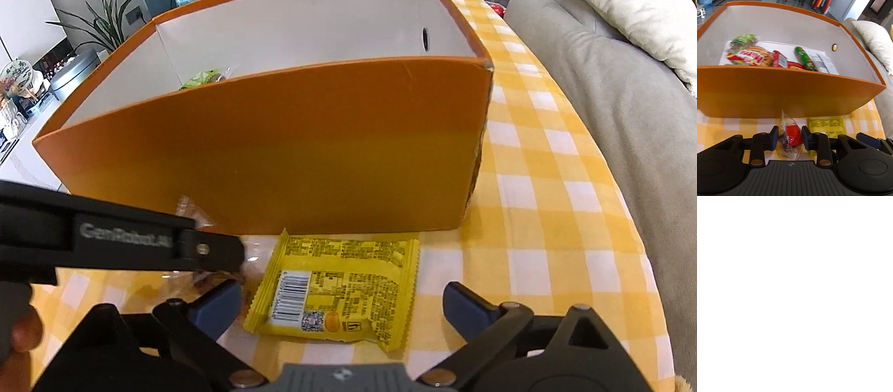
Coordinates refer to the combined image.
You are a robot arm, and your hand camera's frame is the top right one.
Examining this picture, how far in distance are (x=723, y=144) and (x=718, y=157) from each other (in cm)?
2.2

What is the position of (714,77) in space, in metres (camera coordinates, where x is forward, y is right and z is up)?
(0.081, -0.067, 0.018)

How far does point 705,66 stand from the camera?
70mm

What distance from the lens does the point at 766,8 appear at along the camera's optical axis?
194mm

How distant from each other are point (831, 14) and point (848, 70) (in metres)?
2.67

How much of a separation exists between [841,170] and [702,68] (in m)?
0.12

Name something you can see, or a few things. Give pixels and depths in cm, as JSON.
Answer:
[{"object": "open orange box", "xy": [775, 93], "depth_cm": 11.9}, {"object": "white wrapper", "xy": [823, 64], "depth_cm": 23.6}, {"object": "green tube-shaped pack", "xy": [804, 58], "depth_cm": 25.2}, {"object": "red packet", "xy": [781, 60], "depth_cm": 20.4}, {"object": "red label", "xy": [791, 135], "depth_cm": 13.2}]

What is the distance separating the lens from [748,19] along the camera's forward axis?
208 mm

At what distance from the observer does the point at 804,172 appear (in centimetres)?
5.2

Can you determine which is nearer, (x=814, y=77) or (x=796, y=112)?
(x=814, y=77)

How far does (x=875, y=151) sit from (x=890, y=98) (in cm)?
51.0

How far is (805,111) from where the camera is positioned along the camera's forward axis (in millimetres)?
177

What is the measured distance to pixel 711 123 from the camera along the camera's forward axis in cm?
14.6

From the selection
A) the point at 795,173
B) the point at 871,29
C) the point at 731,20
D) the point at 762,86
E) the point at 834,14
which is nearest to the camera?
the point at 795,173

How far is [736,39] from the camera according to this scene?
0.677 ft

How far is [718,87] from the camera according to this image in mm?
92

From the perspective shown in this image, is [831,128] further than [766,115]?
Yes

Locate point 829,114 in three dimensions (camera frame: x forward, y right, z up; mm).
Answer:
(214, 65, -32)
